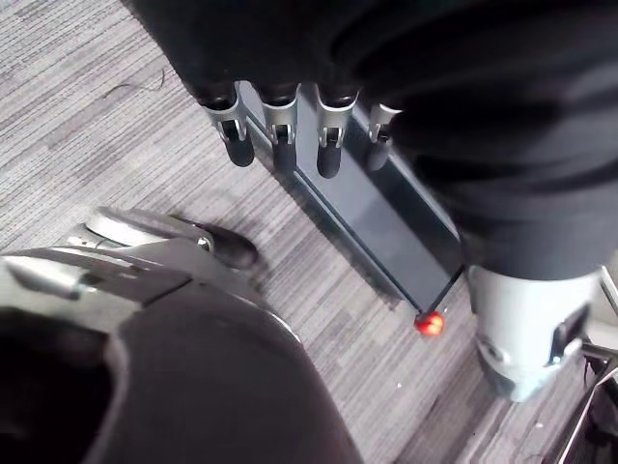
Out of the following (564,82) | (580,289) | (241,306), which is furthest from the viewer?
(241,306)

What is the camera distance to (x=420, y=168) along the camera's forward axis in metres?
0.072

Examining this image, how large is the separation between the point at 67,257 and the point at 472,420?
35.54 inches

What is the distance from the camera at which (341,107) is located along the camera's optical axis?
0.416 ft

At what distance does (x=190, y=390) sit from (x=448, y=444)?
2.773 feet

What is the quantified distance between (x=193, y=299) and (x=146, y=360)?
4.7cm

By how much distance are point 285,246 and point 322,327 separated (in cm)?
18.8

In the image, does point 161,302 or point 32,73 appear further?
point 32,73

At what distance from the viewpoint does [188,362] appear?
0.344 feet

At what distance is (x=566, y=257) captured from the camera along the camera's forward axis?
6.7cm

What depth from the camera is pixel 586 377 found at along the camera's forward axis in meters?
0.899

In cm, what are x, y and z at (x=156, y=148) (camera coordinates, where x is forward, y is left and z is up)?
(53.8, 29.4, 16.7)

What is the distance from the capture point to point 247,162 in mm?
153

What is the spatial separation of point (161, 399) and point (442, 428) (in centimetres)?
82.2

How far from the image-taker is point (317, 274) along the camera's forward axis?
2.054 ft

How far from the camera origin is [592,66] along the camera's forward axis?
0.135ft

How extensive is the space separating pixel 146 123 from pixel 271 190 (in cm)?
25.2

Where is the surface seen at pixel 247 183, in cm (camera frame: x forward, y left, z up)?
(58.6, 14.0, 11.3)

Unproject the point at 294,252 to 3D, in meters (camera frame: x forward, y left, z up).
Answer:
(0.611, 0.050, -0.026)

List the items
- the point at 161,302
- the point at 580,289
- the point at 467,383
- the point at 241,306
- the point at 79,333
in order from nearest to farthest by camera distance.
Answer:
1. the point at 580,289
2. the point at 79,333
3. the point at 161,302
4. the point at 241,306
5. the point at 467,383

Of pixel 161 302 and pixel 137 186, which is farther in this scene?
pixel 137 186

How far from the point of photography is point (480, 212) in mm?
66

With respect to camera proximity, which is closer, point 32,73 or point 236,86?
point 236,86
